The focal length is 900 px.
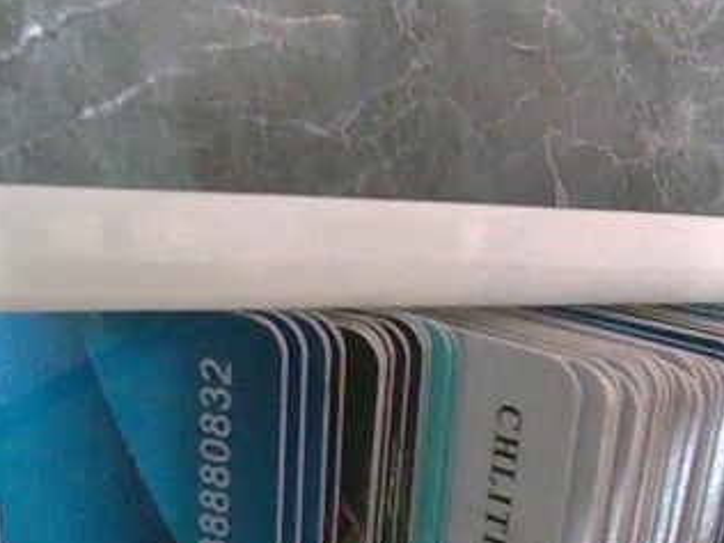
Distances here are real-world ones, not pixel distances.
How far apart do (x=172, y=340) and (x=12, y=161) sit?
3.9cm

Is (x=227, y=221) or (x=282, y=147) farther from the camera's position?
(x=282, y=147)

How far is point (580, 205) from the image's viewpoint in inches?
4.97

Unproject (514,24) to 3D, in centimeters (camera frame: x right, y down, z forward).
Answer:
(1.9, -3.1, 11.5)

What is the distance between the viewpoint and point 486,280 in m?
0.073

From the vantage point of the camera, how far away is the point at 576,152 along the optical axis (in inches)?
4.86

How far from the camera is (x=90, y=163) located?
0.320ft

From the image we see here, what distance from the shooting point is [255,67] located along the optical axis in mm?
102

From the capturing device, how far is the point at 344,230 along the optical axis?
0.068 metres

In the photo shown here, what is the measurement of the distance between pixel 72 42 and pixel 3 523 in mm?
48

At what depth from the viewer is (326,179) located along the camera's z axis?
0.109m

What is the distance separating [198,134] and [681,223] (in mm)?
53

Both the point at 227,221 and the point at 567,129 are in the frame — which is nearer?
the point at 227,221

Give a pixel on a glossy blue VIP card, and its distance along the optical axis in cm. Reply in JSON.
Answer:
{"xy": [101, 505], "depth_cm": 7.3}

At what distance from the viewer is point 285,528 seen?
0.230 feet

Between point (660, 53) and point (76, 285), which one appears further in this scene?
point (660, 53)

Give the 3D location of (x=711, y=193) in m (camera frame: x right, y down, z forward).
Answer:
(0.054, -0.012, 0.136)

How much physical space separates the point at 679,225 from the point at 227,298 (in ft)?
0.141
